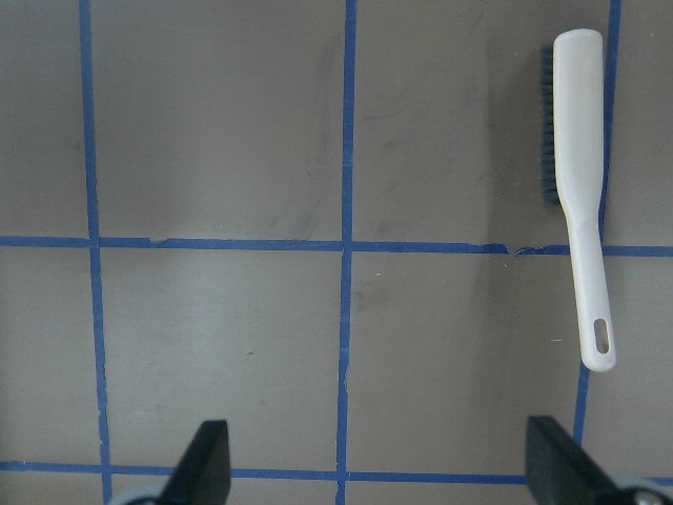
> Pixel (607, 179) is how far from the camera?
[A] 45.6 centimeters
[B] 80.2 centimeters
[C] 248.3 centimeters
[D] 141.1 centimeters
A
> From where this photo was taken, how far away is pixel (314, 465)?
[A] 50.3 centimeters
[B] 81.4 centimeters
A
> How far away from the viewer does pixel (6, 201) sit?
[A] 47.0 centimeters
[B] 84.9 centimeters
A
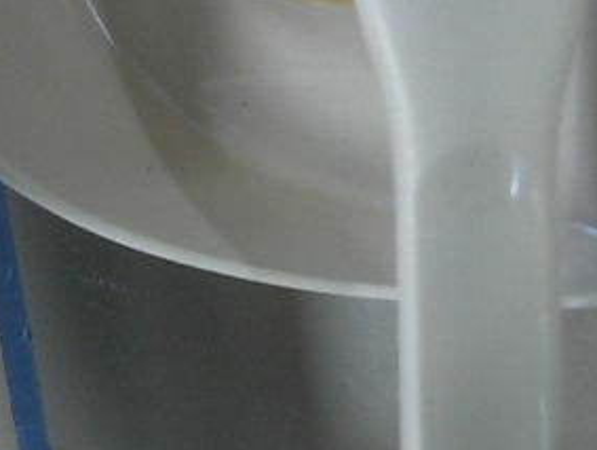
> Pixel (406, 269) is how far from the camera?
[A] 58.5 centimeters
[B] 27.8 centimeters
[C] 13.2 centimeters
C
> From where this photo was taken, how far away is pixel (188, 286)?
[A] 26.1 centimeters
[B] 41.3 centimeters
A
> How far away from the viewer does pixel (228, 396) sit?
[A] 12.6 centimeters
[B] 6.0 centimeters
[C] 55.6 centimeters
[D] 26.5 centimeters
D
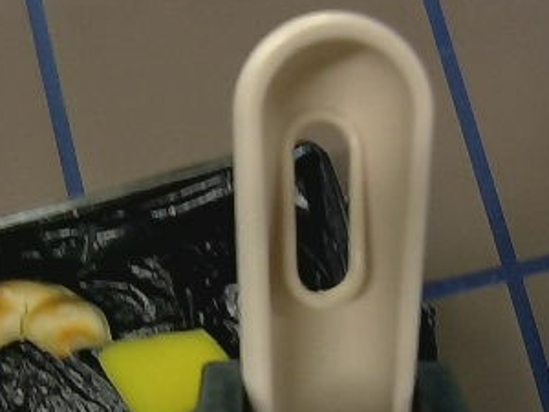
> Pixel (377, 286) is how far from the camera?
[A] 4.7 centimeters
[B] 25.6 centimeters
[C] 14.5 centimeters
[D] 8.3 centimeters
C
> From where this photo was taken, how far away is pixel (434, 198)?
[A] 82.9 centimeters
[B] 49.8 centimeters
B
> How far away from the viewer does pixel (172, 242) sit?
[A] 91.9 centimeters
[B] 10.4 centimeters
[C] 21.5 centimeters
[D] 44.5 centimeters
D
